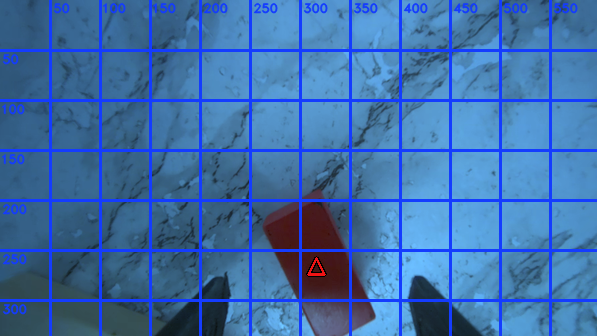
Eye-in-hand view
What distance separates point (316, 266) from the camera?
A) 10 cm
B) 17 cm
A
